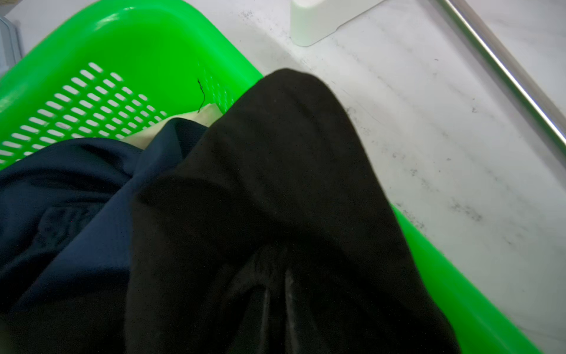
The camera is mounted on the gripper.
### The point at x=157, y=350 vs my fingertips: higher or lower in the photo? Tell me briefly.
The point at x=157, y=350 is lower in the photo.

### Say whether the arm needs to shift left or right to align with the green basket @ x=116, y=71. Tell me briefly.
My answer: left.

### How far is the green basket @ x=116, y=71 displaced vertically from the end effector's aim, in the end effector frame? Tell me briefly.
Moving 83 mm up aligns it.

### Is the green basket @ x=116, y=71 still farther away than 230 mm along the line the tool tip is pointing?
no

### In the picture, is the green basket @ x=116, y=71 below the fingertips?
No.

